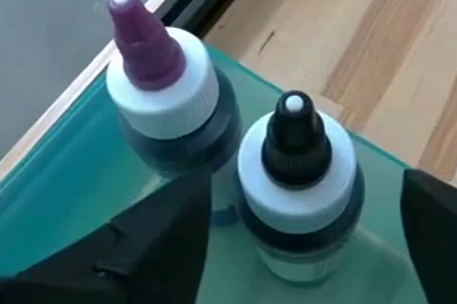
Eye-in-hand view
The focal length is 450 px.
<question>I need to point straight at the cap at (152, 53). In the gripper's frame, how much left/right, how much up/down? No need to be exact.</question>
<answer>To line the gripper up with the cap at (152, 53) in its own frame, it should move 4 centimeters to the left and 3 centimeters up.</answer>
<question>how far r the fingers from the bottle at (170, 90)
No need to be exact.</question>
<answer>The fingertips are 5 centimeters from the bottle at (170, 90).</answer>
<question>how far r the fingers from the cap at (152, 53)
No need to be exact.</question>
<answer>The fingertips are 5 centimeters from the cap at (152, 53).</answer>
